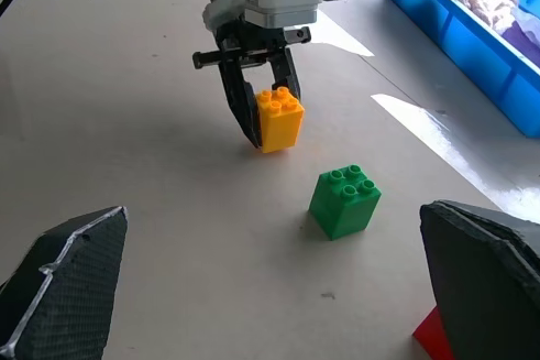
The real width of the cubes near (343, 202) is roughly 4.8 centimetres.
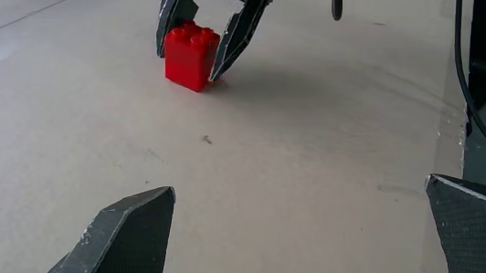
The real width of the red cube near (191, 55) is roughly 3.6 centimetres.
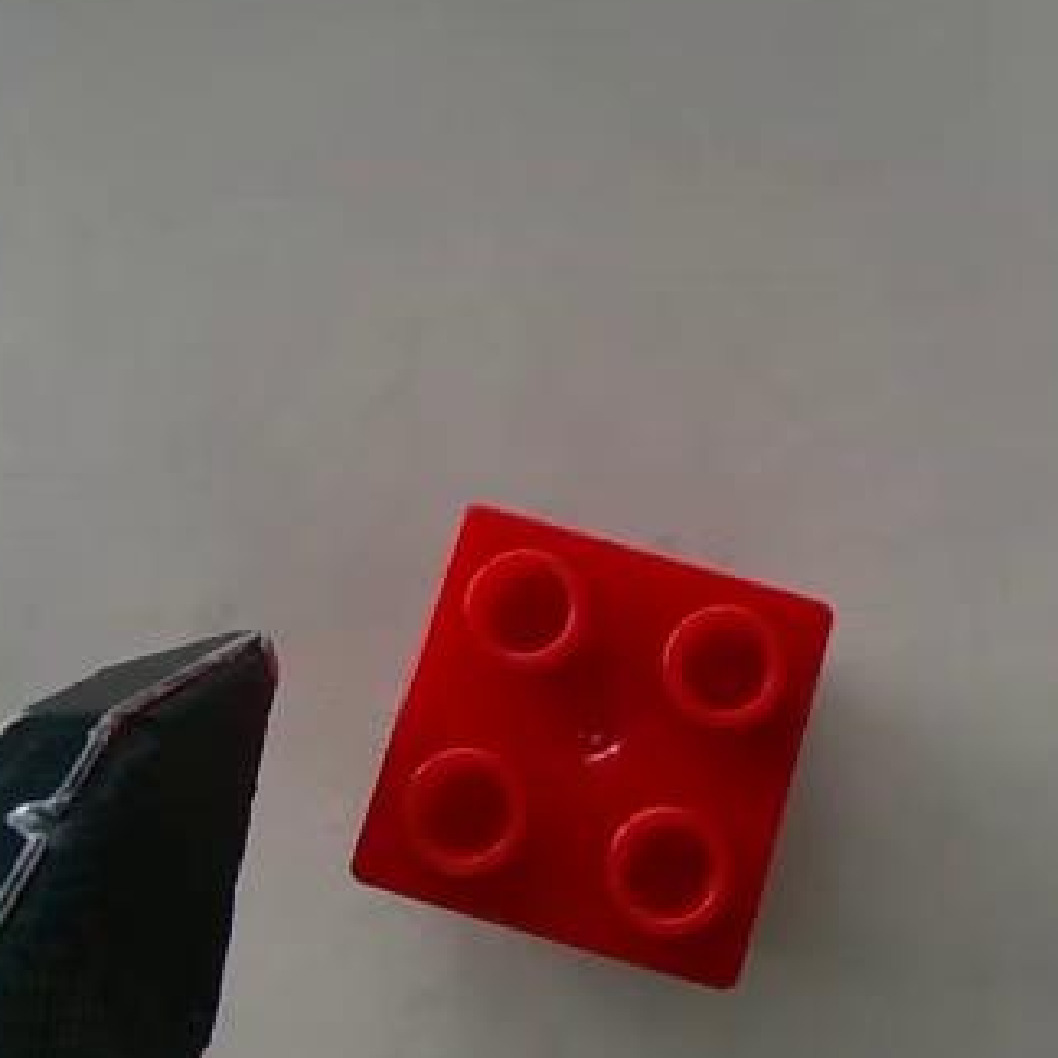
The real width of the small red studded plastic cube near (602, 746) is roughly 3.2 centimetres.
